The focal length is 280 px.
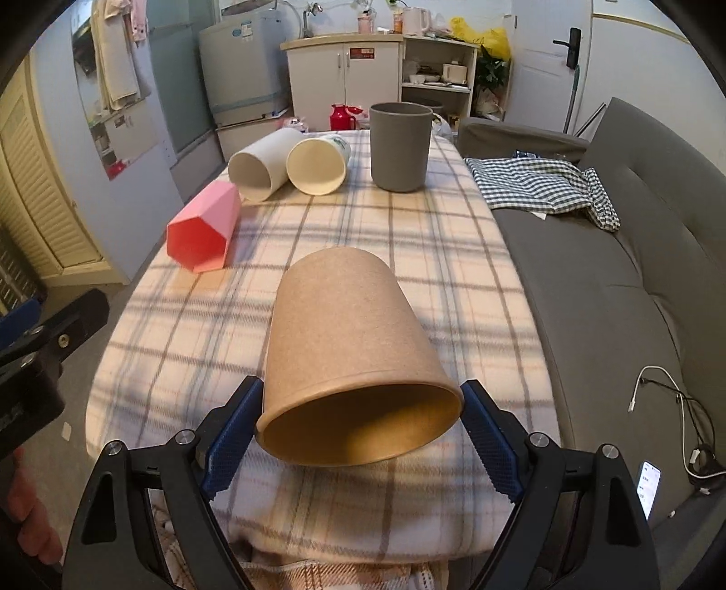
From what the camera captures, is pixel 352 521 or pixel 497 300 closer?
pixel 352 521

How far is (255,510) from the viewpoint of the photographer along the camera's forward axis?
0.122 m

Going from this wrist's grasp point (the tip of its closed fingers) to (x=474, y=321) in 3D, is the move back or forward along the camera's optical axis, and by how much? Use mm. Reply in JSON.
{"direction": "forward", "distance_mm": 75}

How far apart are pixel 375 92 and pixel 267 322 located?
1805 mm

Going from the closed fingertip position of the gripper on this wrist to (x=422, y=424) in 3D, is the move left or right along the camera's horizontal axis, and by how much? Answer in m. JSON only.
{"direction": "right", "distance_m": 0.026}

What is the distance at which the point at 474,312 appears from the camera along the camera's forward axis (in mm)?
208

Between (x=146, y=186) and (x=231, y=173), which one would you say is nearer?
(x=231, y=173)

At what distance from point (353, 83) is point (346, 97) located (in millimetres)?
113

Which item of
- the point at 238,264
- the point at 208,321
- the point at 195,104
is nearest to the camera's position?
the point at 208,321

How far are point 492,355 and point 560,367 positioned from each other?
323 millimetres

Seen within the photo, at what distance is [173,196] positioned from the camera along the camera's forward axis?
1201 millimetres

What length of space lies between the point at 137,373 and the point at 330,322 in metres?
0.203

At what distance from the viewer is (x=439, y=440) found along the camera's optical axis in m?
0.151

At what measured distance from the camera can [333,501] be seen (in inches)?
5.10

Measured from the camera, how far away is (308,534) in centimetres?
11.5

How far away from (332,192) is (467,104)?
72.52 inches

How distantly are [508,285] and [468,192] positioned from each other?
0.160 m

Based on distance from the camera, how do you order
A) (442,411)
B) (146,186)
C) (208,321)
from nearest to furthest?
(442,411) < (208,321) < (146,186)

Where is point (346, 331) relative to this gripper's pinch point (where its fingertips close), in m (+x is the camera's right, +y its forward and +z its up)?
(-0.007, -0.034, 0.028)

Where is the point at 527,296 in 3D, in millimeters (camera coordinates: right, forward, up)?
(323, 483, 17)

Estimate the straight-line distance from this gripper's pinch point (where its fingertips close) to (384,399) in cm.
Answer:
2.4

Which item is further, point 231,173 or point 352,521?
point 231,173

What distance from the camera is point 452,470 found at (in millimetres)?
139

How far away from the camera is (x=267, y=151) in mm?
277

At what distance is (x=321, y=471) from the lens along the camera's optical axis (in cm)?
14.1

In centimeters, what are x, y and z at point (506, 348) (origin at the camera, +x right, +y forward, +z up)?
(10.6, 18.8, -3.3)

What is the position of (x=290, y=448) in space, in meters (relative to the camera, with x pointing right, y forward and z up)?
(-0.033, 0.110, -0.064)
